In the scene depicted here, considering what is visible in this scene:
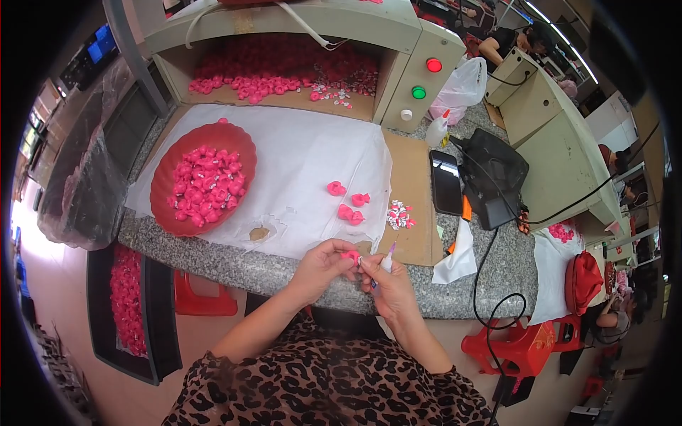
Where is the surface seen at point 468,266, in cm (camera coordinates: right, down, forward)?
(27.3, 7.9, 42.5)

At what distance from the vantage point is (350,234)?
0.386 m

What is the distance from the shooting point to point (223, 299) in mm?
943

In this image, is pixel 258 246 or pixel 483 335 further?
pixel 483 335

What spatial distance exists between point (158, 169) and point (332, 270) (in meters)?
0.443

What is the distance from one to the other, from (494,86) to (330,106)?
67.9cm

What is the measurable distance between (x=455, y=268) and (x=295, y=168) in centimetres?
38.7

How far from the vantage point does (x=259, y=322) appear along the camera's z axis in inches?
11.67

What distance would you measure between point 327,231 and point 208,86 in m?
0.528

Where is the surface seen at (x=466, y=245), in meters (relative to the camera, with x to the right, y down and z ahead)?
(0.266, 0.031, 0.426)

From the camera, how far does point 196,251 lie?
0.353 meters

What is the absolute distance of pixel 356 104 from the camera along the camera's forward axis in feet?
1.554

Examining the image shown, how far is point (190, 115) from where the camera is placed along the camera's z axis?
0.413 m

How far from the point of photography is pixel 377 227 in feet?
1.307

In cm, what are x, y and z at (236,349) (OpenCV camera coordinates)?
(-17.6, 19.2, 28.4)

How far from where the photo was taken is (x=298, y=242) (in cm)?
37.8

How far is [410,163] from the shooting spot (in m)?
0.461

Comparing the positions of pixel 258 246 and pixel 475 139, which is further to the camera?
pixel 475 139

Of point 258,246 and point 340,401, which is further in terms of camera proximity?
point 258,246

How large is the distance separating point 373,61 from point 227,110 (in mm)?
429

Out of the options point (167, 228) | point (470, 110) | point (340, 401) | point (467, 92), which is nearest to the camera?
point (340, 401)

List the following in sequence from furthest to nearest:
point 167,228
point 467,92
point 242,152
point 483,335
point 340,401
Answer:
point 483,335 → point 467,92 → point 242,152 → point 167,228 → point 340,401

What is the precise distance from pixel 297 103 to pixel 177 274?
661 mm
